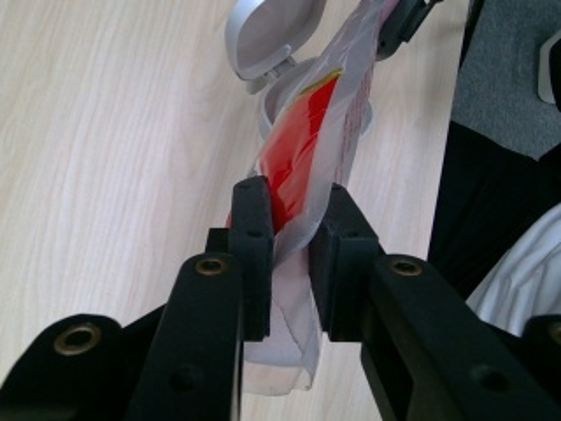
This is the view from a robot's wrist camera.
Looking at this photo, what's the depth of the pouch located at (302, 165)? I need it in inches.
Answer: ~3.8in
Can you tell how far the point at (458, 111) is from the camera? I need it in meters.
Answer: ~1.004m
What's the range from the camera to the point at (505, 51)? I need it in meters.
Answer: ~1.038m
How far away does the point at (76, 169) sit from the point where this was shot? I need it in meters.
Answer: ~0.365m
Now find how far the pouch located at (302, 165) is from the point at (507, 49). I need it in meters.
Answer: ~1.191m
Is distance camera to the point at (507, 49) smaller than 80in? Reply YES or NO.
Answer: YES
